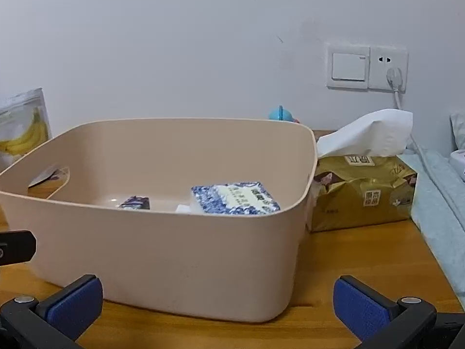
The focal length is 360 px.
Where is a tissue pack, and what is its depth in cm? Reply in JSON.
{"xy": [359, 189], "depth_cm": 38.1}
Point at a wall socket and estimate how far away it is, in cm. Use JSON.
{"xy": [384, 58], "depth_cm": 63.9}
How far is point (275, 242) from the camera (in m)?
0.241
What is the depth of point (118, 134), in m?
0.449
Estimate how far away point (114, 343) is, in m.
0.283
